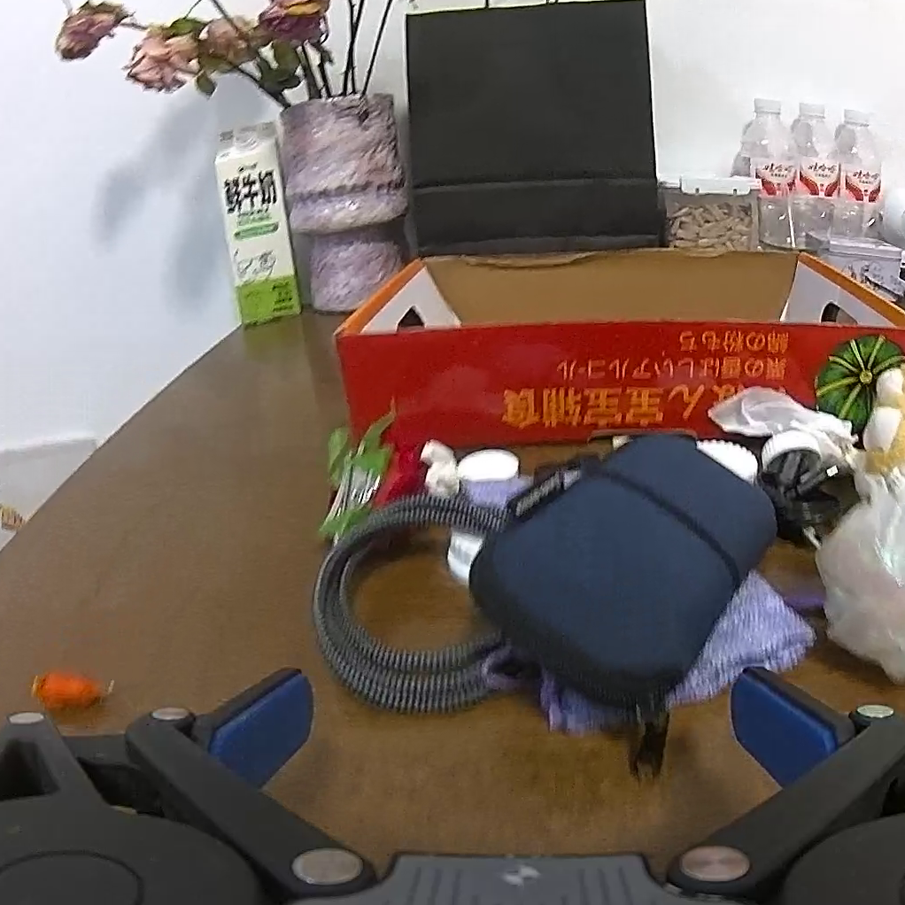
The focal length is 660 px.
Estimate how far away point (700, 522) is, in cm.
22.6
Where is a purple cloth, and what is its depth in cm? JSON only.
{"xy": [757, 630], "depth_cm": 21.7}
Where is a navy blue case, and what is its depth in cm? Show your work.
Location: (614, 579)
Edges: (528, 490), (715, 624)
Span in pixels = sqrt((715 - 528)**2 + (624 - 490)**2) = 230 px
Actual span ~ 7.3 cm
Depth = focal length * actual span / span in pixels = 660 * 7.3 / 230 = 20.9 cm
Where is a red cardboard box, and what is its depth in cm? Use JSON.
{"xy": [560, 347], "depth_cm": 33.7}
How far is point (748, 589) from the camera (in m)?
0.241
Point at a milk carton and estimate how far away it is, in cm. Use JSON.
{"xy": [251, 179], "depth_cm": 63.5}
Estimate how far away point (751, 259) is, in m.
0.514
